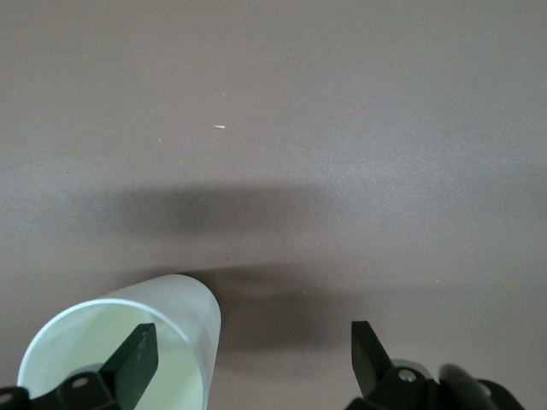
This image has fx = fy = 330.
What move in the plane perpendicular to the gripper's axis makes the tool tip face the cup located at x=80, y=337 head-on? Reply in plain English.

Needs 8.5 cm to the left and 0.5 cm down to point at the cup located at x=80, y=337.

depth from camera for the cup located at x=80, y=337
Tell me briefly.

About 16.1 cm from the camera.

